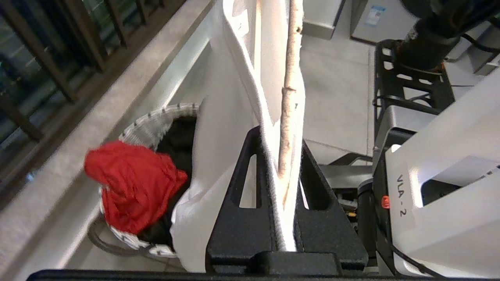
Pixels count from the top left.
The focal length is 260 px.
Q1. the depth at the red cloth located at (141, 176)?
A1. 539 mm

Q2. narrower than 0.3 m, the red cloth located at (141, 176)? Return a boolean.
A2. true

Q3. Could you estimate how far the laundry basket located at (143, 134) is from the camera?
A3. 682 mm

